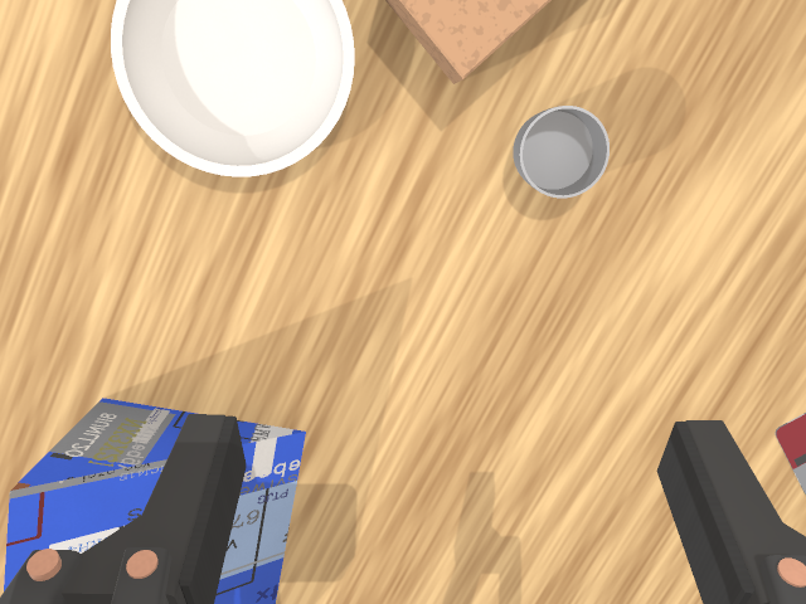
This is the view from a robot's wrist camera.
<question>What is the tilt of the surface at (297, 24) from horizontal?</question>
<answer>0 degrees</answer>
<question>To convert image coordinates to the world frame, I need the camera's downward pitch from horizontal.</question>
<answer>75 degrees</answer>
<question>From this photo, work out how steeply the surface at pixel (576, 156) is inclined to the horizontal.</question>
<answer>0 degrees</answer>
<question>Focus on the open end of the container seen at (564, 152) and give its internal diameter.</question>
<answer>3.0 cm</answer>
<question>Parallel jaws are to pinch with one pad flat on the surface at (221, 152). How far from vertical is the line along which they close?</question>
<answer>42 degrees</answer>
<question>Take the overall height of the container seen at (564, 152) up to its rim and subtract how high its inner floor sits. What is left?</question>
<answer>1.4 cm</answer>
